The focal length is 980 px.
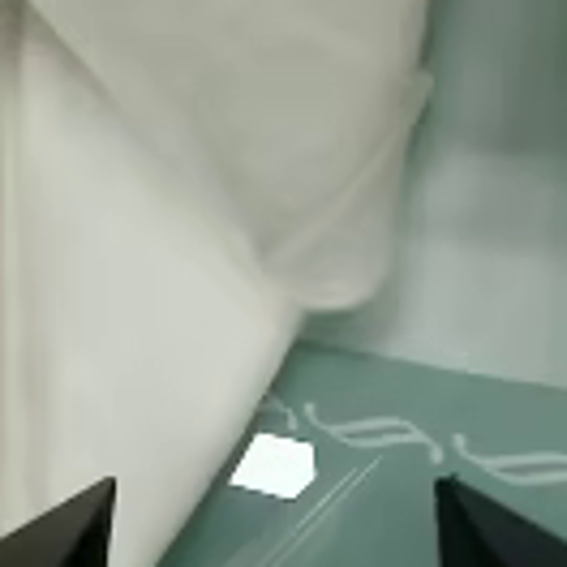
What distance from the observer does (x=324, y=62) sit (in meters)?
0.19

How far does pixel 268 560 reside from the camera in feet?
0.85

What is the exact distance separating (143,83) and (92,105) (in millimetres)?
17

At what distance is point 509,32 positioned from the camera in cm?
17.1

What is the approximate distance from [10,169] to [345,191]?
0.10 m

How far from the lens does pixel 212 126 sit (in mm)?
209

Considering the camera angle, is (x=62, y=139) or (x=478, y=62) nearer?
(x=478, y=62)

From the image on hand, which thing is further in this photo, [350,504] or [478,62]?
[350,504]

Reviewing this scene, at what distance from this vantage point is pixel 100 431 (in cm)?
26.9

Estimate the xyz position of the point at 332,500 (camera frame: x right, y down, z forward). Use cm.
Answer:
(1.2, 5.3, 23.8)

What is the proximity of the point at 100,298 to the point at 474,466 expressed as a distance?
102 millimetres

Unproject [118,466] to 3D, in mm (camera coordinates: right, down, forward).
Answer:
(-45, 50, 268)

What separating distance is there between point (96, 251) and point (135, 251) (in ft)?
0.04

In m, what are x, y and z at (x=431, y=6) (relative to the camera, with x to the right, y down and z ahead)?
(0.026, -0.049, 0.176)

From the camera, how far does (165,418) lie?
25.3cm

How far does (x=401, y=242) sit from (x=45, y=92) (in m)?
0.09

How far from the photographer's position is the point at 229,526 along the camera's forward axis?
0.26 meters

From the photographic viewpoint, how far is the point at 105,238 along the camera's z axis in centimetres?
23.9

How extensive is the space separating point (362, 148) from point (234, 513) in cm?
11.4

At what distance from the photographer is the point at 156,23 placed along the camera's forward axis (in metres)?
0.21

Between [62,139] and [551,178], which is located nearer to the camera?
[551,178]
